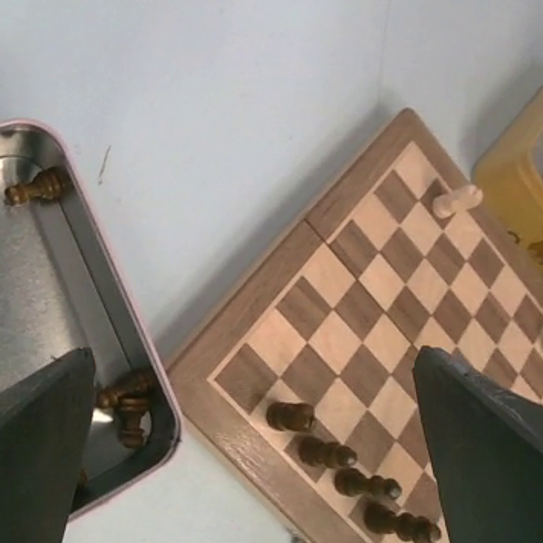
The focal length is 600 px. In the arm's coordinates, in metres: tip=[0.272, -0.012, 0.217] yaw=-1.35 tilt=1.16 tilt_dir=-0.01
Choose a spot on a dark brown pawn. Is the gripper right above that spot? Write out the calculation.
Dark brown pawn: at (352, 484)
Going straight down, the gripper lands at: (84, 384)
Gap right in the picture ≈ 0.152 m
Gap up in the picture ≈ -0.058 m
Picture right, in the arm's axes = (cos(yaw), sin(yaw)) = (cos(-1.35), sin(-1.35)) = (0.219, -0.976)
Picture up, in the arm's axes = (-sin(yaw), cos(yaw)) = (0.976, 0.219)
Move = gap right * picture right + gap up * picture up = 0.152 * (0.219, -0.976) + (-0.058) * (0.976, 0.219) = (-0.023, -0.161) m
Target = tip + move = (0.272, -0.012) + (-0.023, -0.161) = (0.249, -0.173) m
Length of the move = sqrt((-0.023)^2 + (-0.161)^2) = 0.163 m
Lined up (within 0.02 m)? 0.163 >= 0.02, so no
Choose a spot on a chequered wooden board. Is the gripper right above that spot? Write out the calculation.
Chequered wooden board: at (372, 280)
Going straight down, the gripper lands at: (84, 384)
Gap right in the picture ≈ 0.182 m
Gap up in the picture ≈ 0.070 m
Picture right, in the arm's axes = (cos(yaw), sin(yaw)) = (cos(-1.35), sin(-1.35)) = (0.219, -0.976)
Picture up, in the arm's axes = (-sin(yaw), cos(yaw)) = (0.976, 0.219)
Move = gap right * picture right + gap up * picture up = 0.182 * (0.219, -0.976) + 0.070 * (0.976, 0.219) = (0.108, -0.162) m
Target = tip + move = (0.272, -0.012) + (0.108, -0.162) = (0.380, -0.174) m
Length of the move = sqrt(0.108^2 + (-0.162)^2) = 0.195 m
Lined up (within 0.02 m)? 0.195 >= 0.02, so no
